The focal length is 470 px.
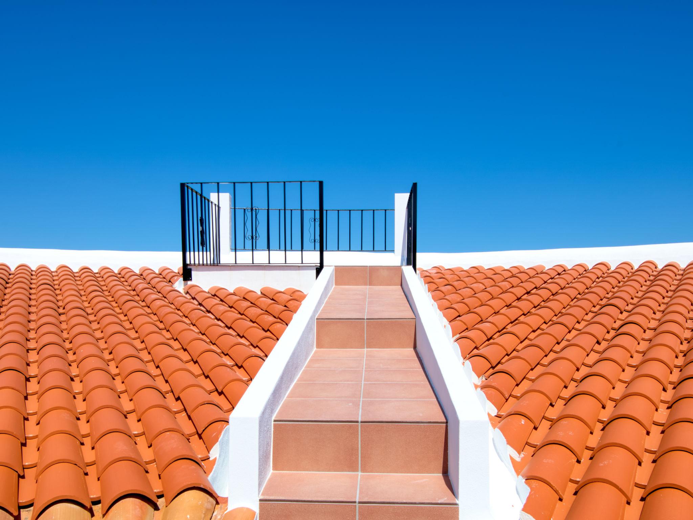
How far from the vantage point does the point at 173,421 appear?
327cm

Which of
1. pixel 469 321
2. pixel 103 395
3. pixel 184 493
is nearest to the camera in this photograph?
pixel 184 493

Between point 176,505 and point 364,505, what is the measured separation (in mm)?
1020

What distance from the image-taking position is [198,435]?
328 cm

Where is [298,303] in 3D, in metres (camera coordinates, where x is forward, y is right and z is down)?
(5.76, -0.58, 0.53)

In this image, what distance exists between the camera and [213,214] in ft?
27.3

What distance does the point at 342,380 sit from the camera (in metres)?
3.87

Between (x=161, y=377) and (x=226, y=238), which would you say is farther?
(x=226, y=238)

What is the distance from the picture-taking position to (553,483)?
260 cm

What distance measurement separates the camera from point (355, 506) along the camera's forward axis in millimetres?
2664

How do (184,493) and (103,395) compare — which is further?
(103,395)

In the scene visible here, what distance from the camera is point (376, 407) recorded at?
3.29 meters

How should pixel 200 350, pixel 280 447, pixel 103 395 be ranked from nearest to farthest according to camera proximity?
pixel 280 447 < pixel 103 395 < pixel 200 350

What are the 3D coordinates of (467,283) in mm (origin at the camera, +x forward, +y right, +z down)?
(7055, 1804, 347)

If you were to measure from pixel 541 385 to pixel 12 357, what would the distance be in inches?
180

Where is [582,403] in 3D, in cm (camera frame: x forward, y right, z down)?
(335, 167, 102)

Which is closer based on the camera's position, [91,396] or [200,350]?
[91,396]

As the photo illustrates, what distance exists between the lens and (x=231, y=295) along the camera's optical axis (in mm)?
6488

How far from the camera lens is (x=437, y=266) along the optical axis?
8586mm

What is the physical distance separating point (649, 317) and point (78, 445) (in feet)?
17.7

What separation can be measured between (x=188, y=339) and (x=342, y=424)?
2347mm

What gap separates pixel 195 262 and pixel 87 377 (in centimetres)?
339

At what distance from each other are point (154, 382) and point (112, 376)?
1.39ft
